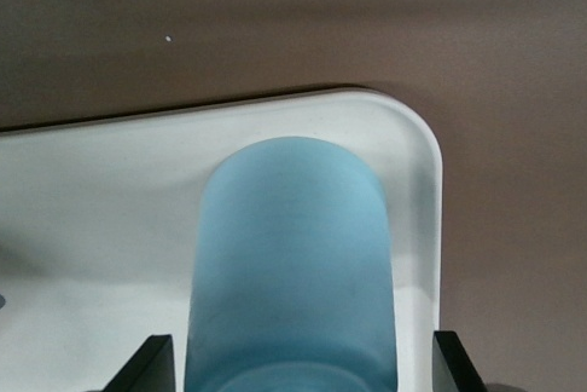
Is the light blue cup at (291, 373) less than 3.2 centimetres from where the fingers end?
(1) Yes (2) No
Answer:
2
